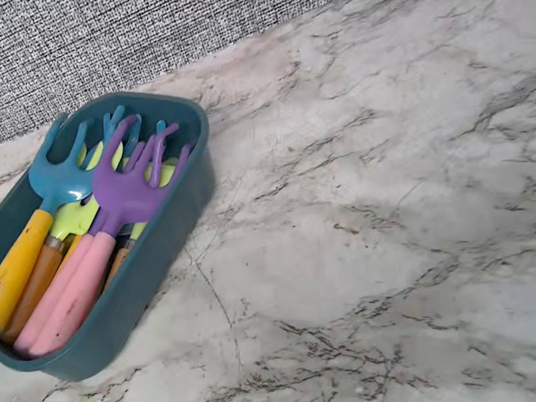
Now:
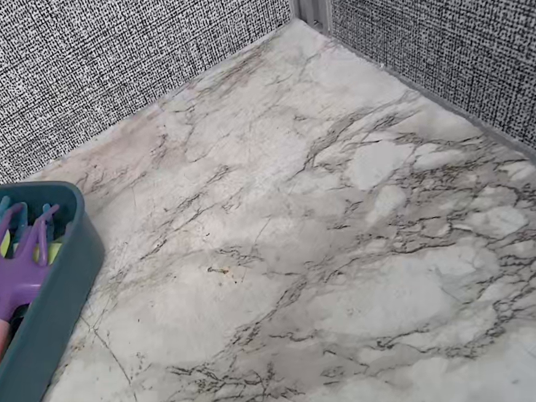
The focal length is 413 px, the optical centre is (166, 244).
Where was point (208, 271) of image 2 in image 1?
[334, 227]
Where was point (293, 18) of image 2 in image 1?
out of view
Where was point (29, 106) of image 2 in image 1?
[149, 8]
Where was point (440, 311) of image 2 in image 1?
out of view
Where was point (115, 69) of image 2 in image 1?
out of view
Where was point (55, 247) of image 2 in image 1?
[168, 169]
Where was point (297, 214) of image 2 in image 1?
[457, 183]
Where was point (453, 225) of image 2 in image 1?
out of view
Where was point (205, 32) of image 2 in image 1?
out of view
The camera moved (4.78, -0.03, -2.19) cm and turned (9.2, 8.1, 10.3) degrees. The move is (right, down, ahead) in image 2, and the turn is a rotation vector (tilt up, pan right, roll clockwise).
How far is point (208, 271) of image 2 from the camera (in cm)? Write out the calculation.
In image 1: (334, 227)
Lens distortion: small
Corrected for the turn = (334, 227) rotated by (-9.2, -8.1, -10.3) degrees = (270, 269)
Shift in x = 270 - 208 = 62 px
Pixels from centre = 270 - 166 = 104 px
Depth = (focal length × move right - pixels from centre × move ahead) / shift = (413 × 4.78 - 104 × (-2.19)) / 62 = (1974.14 - (-227.76)) / 62 = 2201.9 / 62 = 35.5 cm
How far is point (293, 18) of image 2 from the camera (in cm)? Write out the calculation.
In image 1: out of view, so can't triangulate
Depth by eye ≈ 54.3 cm
